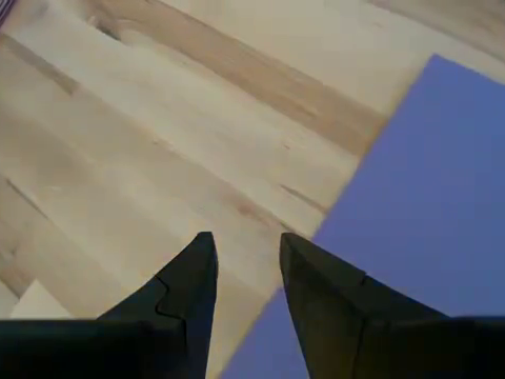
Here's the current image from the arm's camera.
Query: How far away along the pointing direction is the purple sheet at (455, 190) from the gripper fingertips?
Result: Around 82mm to go.
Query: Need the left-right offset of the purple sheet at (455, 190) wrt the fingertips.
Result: About 119mm to the right, I think.
